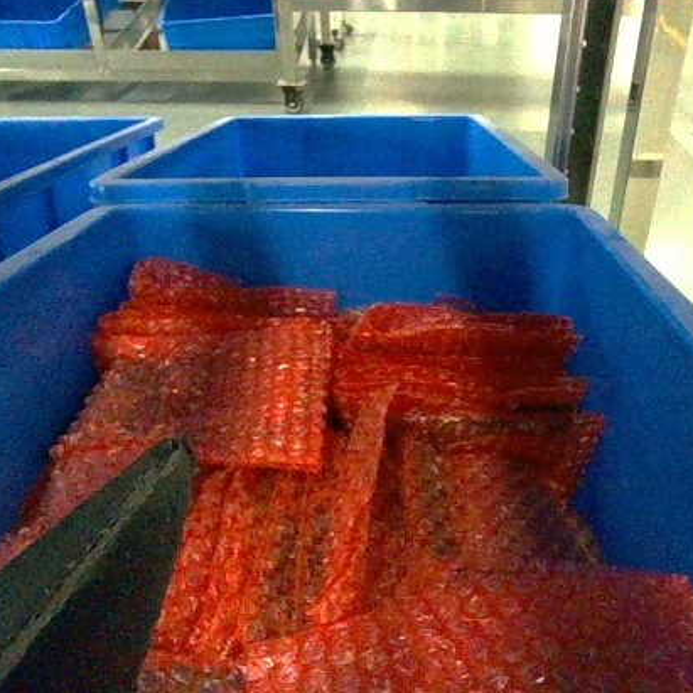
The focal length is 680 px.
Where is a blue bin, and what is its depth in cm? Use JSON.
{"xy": [424, 157], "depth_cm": 93.1}
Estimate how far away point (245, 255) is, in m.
0.48
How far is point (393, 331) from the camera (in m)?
0.40
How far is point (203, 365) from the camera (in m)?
0.39
